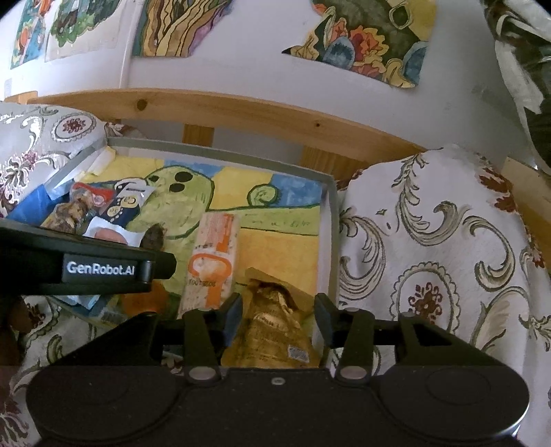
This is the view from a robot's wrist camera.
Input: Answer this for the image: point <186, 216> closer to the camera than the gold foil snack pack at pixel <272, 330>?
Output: nope
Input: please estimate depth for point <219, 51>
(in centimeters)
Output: about 34.8 centimeters
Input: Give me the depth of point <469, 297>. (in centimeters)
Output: about 15.3 centimeters
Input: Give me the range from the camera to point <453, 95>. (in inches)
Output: about 13.5 inches
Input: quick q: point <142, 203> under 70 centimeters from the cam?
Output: yep
